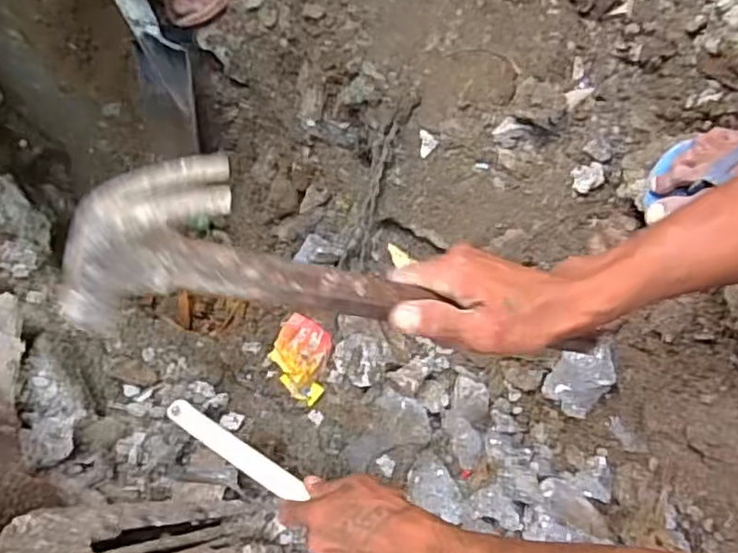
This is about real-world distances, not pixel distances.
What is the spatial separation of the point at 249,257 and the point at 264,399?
1.306ft

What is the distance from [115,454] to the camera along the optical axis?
0.587 m

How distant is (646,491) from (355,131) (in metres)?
0.534

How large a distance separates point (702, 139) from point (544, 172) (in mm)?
157

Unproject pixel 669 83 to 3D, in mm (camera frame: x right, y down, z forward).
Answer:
(303, -193, 633)

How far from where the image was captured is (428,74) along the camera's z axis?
757 millimetres

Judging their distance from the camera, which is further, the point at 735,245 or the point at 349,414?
the point at 349,414

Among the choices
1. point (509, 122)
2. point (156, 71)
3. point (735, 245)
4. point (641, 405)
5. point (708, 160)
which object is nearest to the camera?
point (735, 245)

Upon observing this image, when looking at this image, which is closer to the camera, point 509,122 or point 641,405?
point 641,405

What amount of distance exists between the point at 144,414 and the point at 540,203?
0.463m

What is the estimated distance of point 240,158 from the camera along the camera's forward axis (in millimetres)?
973

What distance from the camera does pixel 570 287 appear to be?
39.2 centimetres

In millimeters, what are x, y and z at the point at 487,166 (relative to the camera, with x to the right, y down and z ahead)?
(132, -120, 698)

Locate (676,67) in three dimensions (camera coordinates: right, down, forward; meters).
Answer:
(0.309, -0.209, 0.632)

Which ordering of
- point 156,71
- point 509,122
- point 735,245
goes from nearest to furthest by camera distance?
1. point 735,245
2. point 509,122
3. point 156,71

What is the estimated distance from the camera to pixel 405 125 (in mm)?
734

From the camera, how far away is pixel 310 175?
87.2 cm

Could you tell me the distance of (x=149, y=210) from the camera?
0.920ft

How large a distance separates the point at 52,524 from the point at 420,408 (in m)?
0.451

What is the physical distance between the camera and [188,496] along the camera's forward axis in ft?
1.845

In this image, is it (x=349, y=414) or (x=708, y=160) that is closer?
(x=708, y=160)

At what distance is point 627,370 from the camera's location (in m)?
0.635

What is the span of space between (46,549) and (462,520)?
45.6 centimetres
